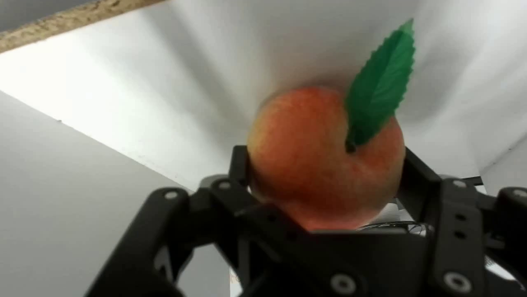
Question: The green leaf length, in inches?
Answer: close to 1.9 in

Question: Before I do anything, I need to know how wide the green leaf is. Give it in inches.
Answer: 0.8 in wide.

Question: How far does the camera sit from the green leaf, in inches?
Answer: Looks like 4.5 in.

